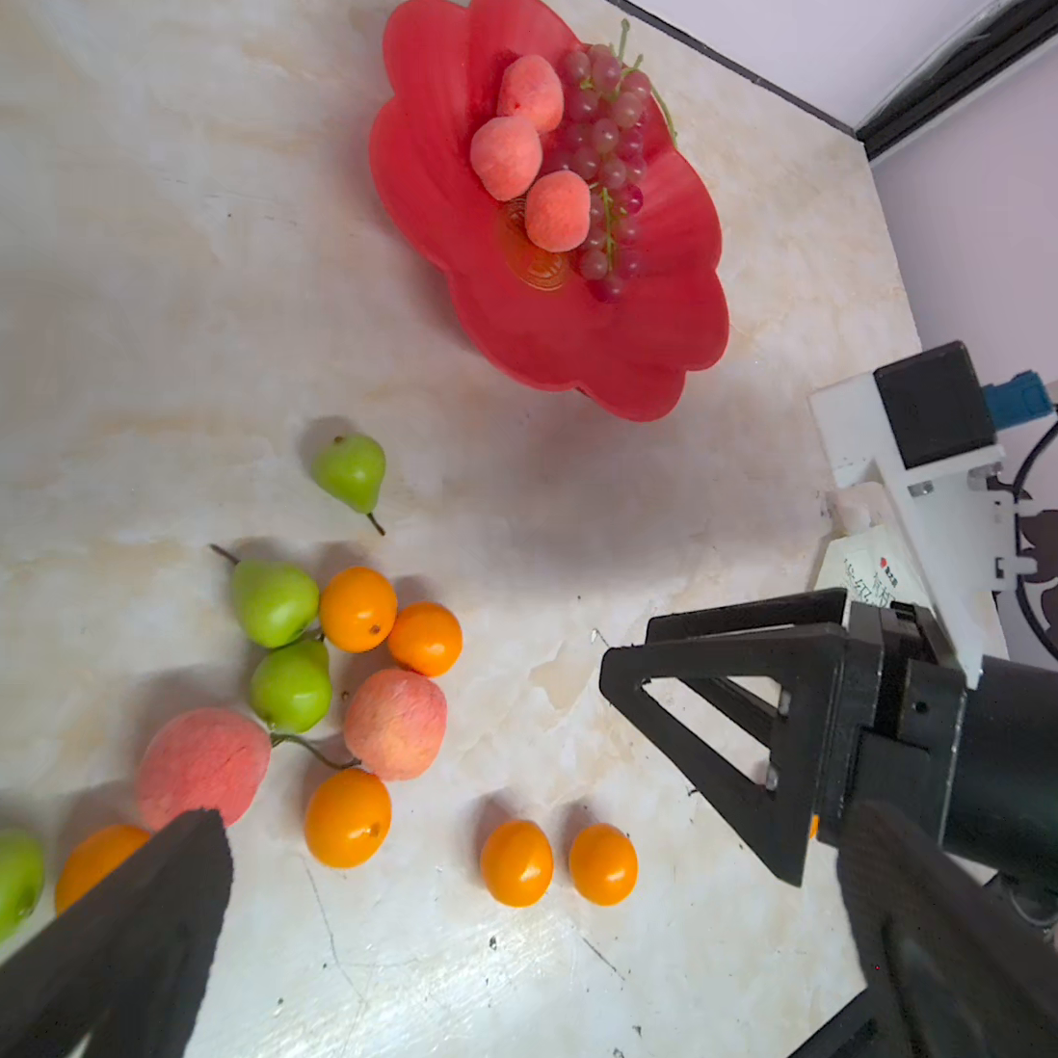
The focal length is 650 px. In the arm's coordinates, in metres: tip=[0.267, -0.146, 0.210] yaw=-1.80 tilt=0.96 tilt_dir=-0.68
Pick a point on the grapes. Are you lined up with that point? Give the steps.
Grapes: at (603, 143)
Where the gripper would land if it went straight down: (266, 786)
Gap right in the picture ≈ 0.152 m
Gap up in the picture ≈ 0.340 m
Picture right, in the arm's axes = (cos(yaw), sin(yaw)) = (cos(-1.80), sin(-1.80)) = (-0.227, -0.974)
Picture up, in the arm's axes = (-sin(yaw), cos(yaw)) = (0.974, -0.227)
Move = gap right × picture right + gap up × picture up = 0.152 × (-0.227, -0.974) + 0.340 × (0.974, -0.227) = (0.297, -0.225) m
Target = tip + move = (0.267, -0.146) + (0.297, -0.225) = (0.564, -0.371) m
Length of the move = √(0.297² + (-0.225)²) = 0.373 m
Lined up (within 0.02 m)? 0.373 ≥ 0.02, so no
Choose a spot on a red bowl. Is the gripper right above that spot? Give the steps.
Red bowl: at (444, 51)
Where the gripper would land if it went straight down: (266, 786)
Gap right in the picture ≈ 0.044 m
Gap up in the picture ≈ 0.348 m
Picture right, in the arm's axes = (cos(yaw), sin(yaw)) = (cos(-1.80), sin(-1.80)) = (-0.227, -0.974)
Picture up, in the arm's axes = (-sin(yaw), cos(yaw)) = (0.974, -0.227)
Move = gap right × picture right + gap up × picture up = 0.044 × (-0.227, -0.974) + 0.348 × (0.974, -0.227) = (0.329, -0.122) m
Target = tip + move = (0.267, -0.146) + (0.329, -0.122) = (0.596, -0.268) m
Length of the move = √(0.329² + (-0.122)²) = 0.351 m
Lined up (within 0.02 m)? 0.351 ≥ 0.02, so no
